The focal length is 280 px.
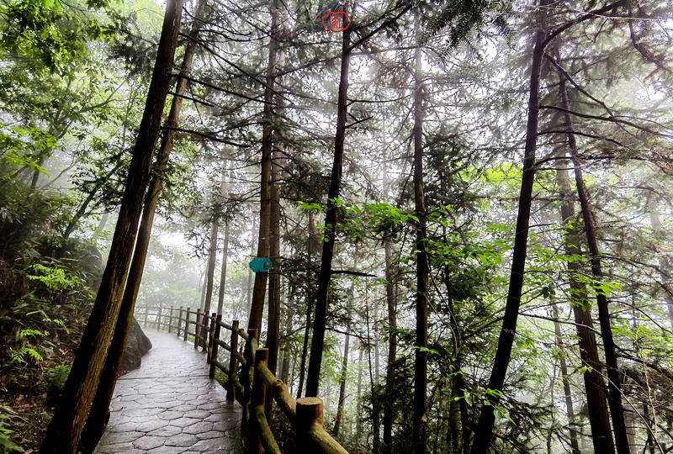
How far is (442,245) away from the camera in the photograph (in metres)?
4.46

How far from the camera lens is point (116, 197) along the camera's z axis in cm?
526

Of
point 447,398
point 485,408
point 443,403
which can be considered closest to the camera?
point 485,408

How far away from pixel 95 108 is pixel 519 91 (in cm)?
1162

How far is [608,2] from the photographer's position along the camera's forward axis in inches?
184

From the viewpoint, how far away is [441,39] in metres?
6.21

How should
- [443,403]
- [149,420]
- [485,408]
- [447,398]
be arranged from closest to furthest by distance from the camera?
[485,408] < [149,420] < [447,398] < [443,403]

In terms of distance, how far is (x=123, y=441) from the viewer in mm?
4090

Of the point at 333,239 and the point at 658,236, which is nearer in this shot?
the point at 333,239

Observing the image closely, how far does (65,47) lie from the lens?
561 centimetres

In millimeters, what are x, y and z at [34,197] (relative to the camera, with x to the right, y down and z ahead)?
(-8441, -836, 7777)

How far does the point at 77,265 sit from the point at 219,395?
20.7 feet

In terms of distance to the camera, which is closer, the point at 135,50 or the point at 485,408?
the point at 485,408

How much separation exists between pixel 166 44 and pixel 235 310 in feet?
72.2

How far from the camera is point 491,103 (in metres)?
5.89

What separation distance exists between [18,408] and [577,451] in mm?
9612

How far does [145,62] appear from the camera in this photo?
6.15 meters

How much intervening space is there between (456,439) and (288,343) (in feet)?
15.7

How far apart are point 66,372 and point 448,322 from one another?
750 centimetres

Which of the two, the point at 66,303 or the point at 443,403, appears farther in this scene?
the point at 443,403

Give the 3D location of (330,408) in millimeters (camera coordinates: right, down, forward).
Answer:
(-543, 15596, 23906)

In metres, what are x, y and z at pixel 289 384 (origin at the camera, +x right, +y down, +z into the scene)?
(-2.02, 6.82, 12.01)

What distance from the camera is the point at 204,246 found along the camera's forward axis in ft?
24.1
